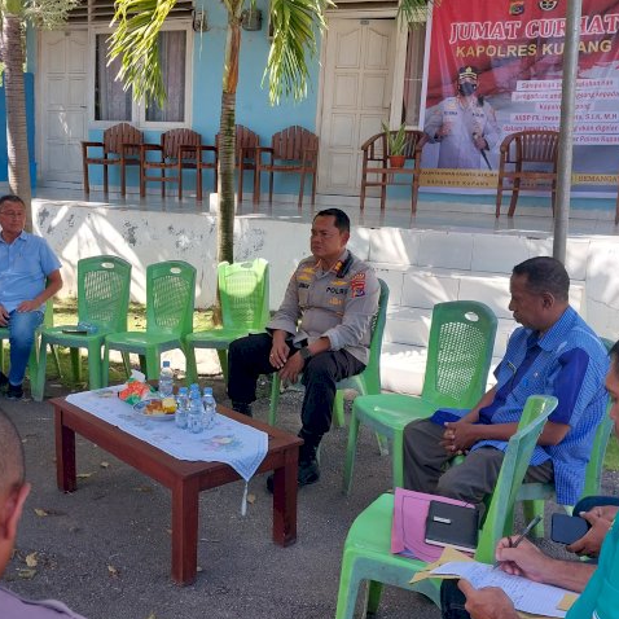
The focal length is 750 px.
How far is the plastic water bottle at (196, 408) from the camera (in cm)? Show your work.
Endpoints: (196, 383), (195, 432)
Real size ≈ 21.7 cm
Size in pixels = √((196 - 195)² + (432 - 383)²) = 49 px
Depth = focal length · real size / size in pixels = 750 · 21.7 / 49 = 332.1 cm
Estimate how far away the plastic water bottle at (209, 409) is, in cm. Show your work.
Endpoints: (207, 386), (209, 427)
Real size ≈ 18.8 cm
Size in pixels = √((209 - 207)² + (427 - 386)²) = 41 px
Depth = focal length · real size / size in pixels = 750 · 18.8 / 41 = 343.9 cm
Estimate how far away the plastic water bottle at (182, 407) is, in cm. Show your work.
Endpoints: (183, 386), (181, 428)
Real size ≈ 18.8 cm
Size in pixels = √((183 - 181)² + (428 - 386)²) = 42 px
Depth = focal length · real size / size in pixels = 750 · 18.8 / 42 = 335.7 cm
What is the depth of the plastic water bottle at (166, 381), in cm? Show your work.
Endpoints: (166, 360), (166, 397)
Real size ≈ 18.8 cm
Size in pixels = 397 - 360 = 37 px
Depth = focal length · real size / size in pixels = 750 · 18.8 / 37 = 381.1 cm
